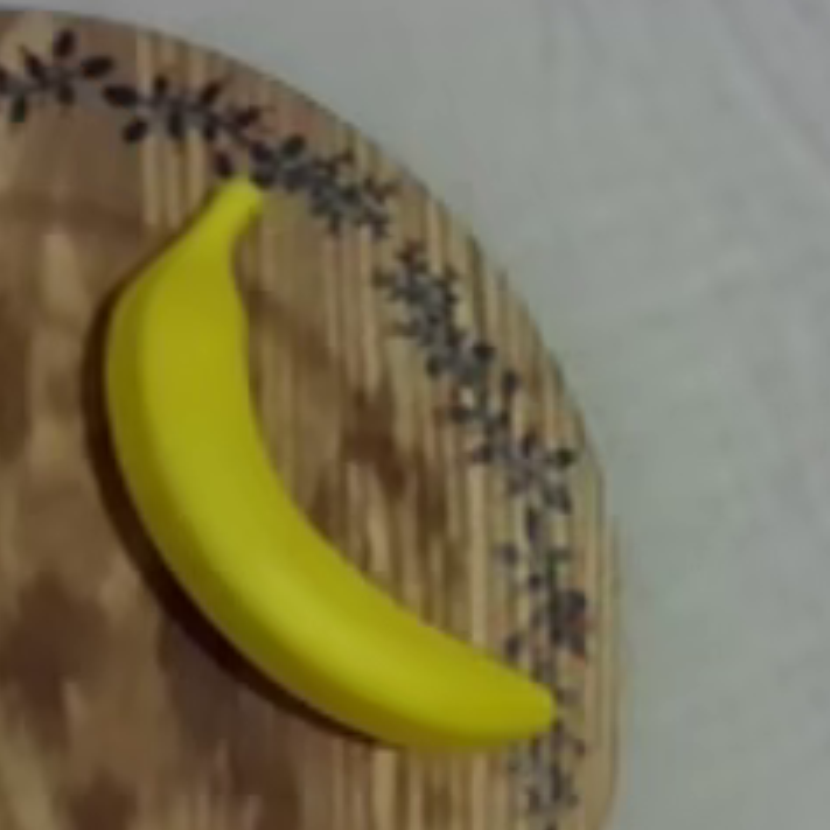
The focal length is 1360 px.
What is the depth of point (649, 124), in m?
0.381
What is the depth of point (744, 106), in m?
0.389
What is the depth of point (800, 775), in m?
0.369
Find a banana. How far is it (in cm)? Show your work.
Pixel: (267, 530)
Edges: (144, 264), (426, 752)
Size in pixels = √((426 - 144)² + (752 - 264)²) = 564 px
Physical size ≈ 13.5 cm
Depth = focal length · physical size / size in pixels = 1360 · 13.5 / 564 = 32.6 cm
